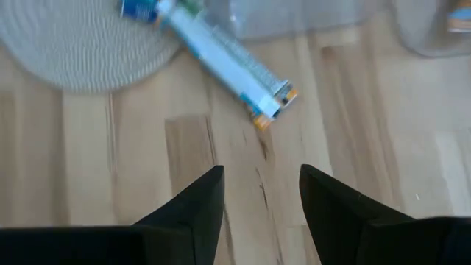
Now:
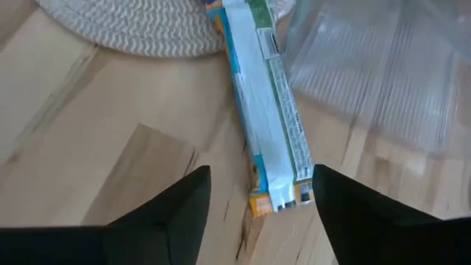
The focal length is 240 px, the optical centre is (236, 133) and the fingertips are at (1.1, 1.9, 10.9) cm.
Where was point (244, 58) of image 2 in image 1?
[198, 42]
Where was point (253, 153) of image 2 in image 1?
[238, 95]
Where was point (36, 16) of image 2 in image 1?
[67, 99]
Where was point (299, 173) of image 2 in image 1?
[273, 88]
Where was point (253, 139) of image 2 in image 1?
[233, 86]
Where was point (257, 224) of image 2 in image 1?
[267, 133]
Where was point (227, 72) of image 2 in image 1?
[193, 58]
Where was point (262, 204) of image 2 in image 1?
[263, 120]
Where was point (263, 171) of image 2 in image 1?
[250, 102]
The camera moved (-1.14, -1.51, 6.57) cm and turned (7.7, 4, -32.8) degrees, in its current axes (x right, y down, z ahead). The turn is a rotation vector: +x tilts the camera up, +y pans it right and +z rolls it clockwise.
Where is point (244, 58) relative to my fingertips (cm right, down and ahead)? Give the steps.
Match in image 1: (198, 42)
Lens distortion: small
With the camera's turn undone = (198, 42) rotated by (-7.7, -4, 32.8) degrees = (228, 65)
Shift in x = 228 − 244 = -16 px
Pixels from centre = 228 − 236 = -8 px
Depth = (focal length × move right − pixels from centre × move ahead) ÷ shift = (240 × (-1.14) − (-8) × 6.57) ÷ (-16) = (-273.6 − (-52.56)) ÷ (-16) = -221.04 ÷ (-16) = 13.8 cm
Right of the camera = (x − centre x) × depth ÷ focal length = (244 − 236) × 13.8 ÷ 240 = 0.5 cm
Down from the camera = (y − centre y) × depth ÷ focal length = (58 − 133) × 13.8 ÷ 240 = -4.3 cm
From the fingertips = (right, down, depth) − fingertips = (0.5, -4.3, 13.8) − (1.1, 1.9, 10.9) = (-0.6, -6.2, 2.9) cm
Between the fingers? no
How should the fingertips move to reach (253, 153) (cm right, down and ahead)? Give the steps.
Match in image 1: (238, 95)
Lens distortion: small
With the camera's turn undone = (238, 95) rotated by (-7.7, -4, 32.8) degrees = (233, 128)
Shift in y = 128 − 153 = -25 px
Pixels from centre = 128 − 133 = -5 px
Depth = (focal length × move down − pixels from centre × move ahead) ÷ shift = (240 × (-1.51) − (-5) × 6.57) ÷ (-25) = (-362.4 − (-32.85)) ÷ (-25) = -329.55 ÷ (-25) = 13.2 cm
Right of the camera = (x − centre x) × depth ÷ focal length = (253 − 236) × 13.2 ÷ 240 = 0.9 cm
Down from the camera = (y − centre y) × depth ÷ focal length = (153 − 133) × 13.2 ÷ 240 = 1.1 cm
From the fingertips = (right, down, depth) − fingertips = (0.9, 1.1, 13.2) − (1.1, 1.9, 10.9) = (-0.2, -0.8, 2.3) cm
Between the fingers? no
